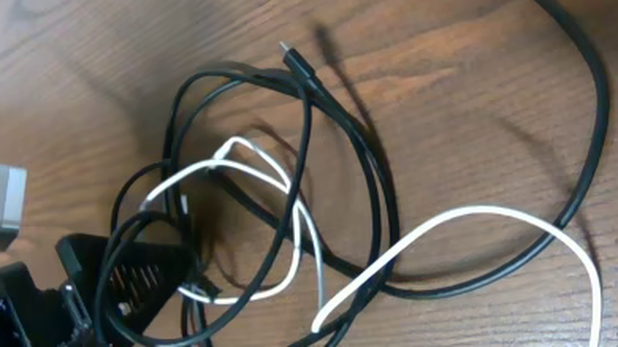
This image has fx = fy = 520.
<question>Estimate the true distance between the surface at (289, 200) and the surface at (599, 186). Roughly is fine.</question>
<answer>15 cm</answer>
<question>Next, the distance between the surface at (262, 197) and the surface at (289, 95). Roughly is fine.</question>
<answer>6 cm</answer>
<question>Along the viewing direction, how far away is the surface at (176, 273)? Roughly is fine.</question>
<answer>31 cm</answer>
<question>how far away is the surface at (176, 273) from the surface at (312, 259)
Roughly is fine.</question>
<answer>8 cm</answer>
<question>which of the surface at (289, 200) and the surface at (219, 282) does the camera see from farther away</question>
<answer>the surface at (219, 282)</answer>
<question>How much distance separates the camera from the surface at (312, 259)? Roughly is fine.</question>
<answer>29 cm</answer>
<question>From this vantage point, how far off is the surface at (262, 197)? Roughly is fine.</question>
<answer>32 cm</answer>
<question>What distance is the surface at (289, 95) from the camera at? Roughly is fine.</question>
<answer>31 cm</answer>
